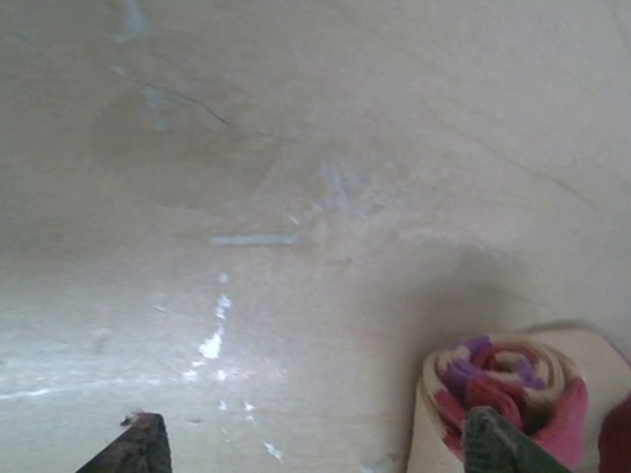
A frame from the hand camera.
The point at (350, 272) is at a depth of 16.7 cm.
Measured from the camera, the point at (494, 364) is 17.9 cm away.
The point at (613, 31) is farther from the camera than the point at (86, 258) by 6.0 cm.
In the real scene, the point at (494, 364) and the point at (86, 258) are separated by 13.0 cm, point to point.
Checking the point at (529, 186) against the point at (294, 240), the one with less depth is the point at (294, 240).
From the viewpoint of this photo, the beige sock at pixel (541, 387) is 16.2 cm away.
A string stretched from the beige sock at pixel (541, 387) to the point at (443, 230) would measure 5.7 cm.
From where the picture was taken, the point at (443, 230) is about 17.9 cm away.
